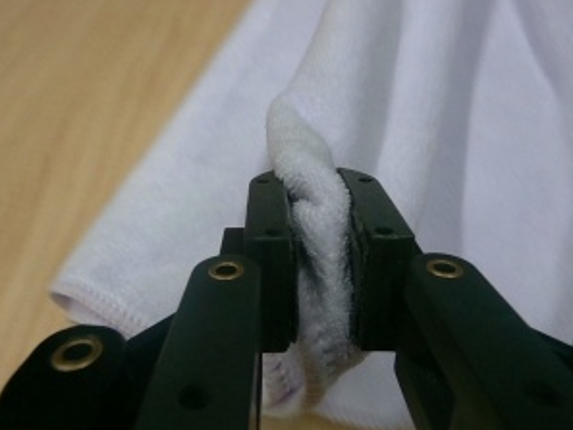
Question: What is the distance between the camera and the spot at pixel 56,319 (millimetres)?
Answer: 177

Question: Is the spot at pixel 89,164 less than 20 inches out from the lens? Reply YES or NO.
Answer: YES

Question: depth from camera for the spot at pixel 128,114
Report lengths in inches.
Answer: 9.4

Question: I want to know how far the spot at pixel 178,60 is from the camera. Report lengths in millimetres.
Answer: 260

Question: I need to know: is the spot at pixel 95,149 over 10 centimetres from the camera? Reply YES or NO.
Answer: YES

